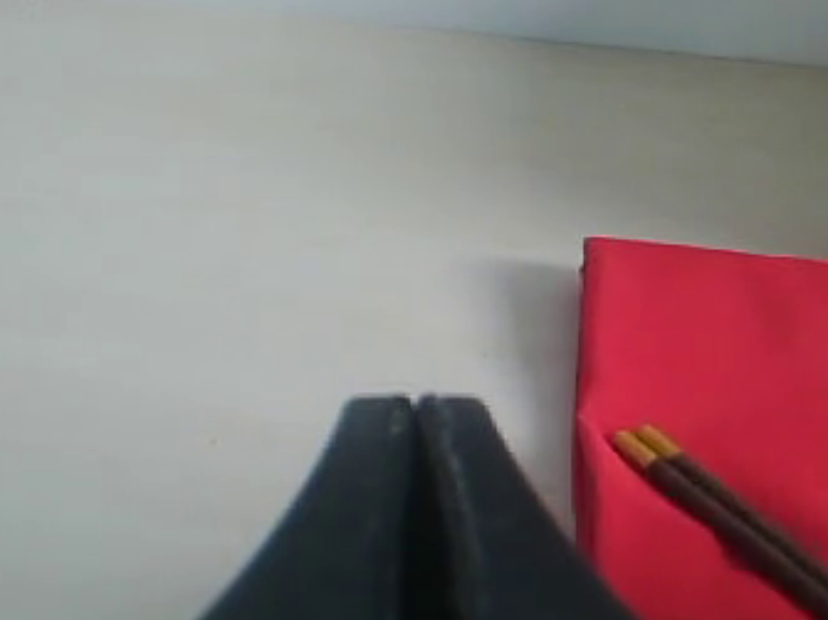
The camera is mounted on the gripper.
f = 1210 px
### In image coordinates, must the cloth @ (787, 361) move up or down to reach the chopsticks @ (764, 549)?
down

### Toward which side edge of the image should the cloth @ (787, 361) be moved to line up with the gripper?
left

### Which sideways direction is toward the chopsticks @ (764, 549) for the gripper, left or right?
right

